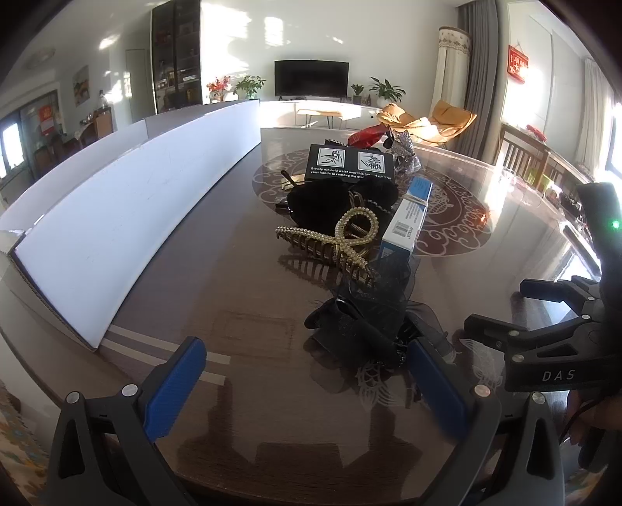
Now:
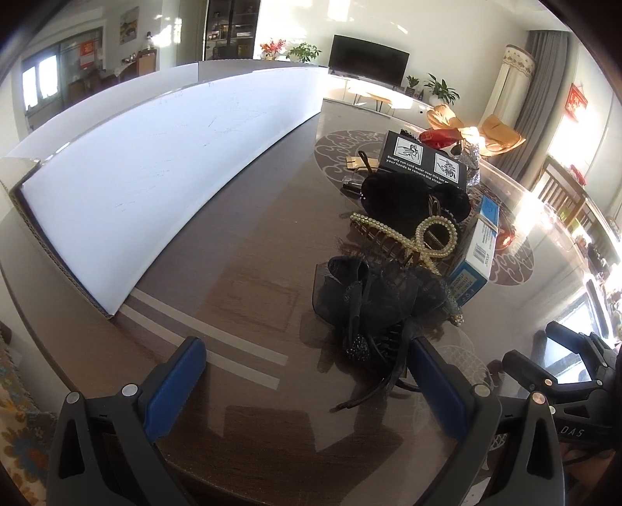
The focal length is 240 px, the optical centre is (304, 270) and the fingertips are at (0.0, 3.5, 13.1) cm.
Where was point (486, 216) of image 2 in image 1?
[414, 194]
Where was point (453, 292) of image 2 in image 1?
[381, 272]
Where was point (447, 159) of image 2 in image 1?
[371, 153]
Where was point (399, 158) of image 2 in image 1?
[321, 166]
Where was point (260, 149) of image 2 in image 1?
[203, 190]
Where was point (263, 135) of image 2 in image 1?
[204, 177]
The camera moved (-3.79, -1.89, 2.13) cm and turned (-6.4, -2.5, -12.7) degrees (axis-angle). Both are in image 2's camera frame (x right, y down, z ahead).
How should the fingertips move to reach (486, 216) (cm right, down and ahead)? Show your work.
Match in image 1: (414, 194)
Lens distortion: too large to triangulate
Depth by eye ≈ 16.7 cm
Right of the camera ≈ 16.5 cm
Down from the camera ≈ -4.9 cm
From the fingertips = (right, down, depth) - fingertips = (16.5, -4.9, 16.7) - (0.0, 3.5, 13.1) = (16.5, -8.4, 3.6) cm
Would closing now pinch that exact spot? no
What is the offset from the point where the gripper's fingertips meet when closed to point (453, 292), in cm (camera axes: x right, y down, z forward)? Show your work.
Match in image 1: (381, 272)
Lens distortion: too large to triangulate
Depth by eye ≈ 14.2 cm
Right of the camera ≈ 10.2 cm
Down from the camera ≈ 1.5 cm
From the fingertips = (right, down, depth) - fingertips = (10.2, 1.5, 14.2) - (0.0, 3.5, 13.1) = (10.2, -2.0, 1.1) cm
Would closing now pinch that exact spot? no
